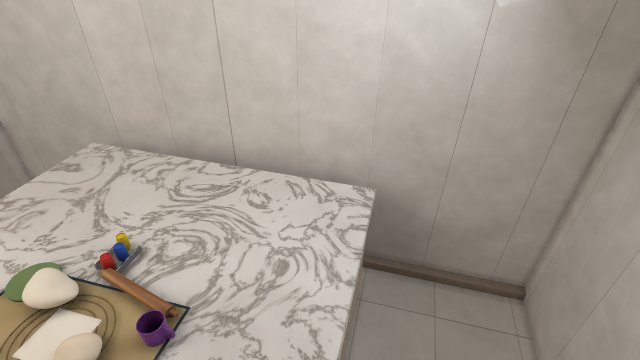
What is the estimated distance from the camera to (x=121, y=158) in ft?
6.777

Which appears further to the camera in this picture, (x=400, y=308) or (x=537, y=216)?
(x=400, y=308)

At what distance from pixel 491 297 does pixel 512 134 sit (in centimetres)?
109.1

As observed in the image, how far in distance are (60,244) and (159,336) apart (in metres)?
0.745

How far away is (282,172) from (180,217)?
0.708 m

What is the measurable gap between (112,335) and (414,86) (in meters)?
1.576

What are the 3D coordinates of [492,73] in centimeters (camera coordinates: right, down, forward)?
(76.5, -47.3, 155.4)

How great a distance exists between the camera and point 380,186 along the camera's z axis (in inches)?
80.39

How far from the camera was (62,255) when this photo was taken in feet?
4.745

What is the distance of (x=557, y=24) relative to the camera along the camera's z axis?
1394 mm

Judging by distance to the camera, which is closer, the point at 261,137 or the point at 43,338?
the point at 43,338

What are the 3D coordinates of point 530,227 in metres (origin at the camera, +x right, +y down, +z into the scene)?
(1.166, 0.263, 1.940)

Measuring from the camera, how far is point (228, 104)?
1994mm

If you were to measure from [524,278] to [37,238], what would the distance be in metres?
2.587

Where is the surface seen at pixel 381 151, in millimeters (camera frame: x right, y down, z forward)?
(336, -156, 1912)

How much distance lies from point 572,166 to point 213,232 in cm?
173.0

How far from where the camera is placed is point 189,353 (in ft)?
3.673

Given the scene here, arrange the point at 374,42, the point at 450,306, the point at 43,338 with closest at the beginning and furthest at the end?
the point at 43,338 < the point at 374,42 < the point at 450,306

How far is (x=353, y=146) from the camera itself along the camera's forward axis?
6.362 ft

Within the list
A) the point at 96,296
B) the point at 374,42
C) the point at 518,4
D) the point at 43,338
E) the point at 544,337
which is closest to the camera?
the point at 43,338

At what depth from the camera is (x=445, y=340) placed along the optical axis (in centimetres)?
195.2

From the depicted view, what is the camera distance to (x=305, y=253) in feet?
4.845
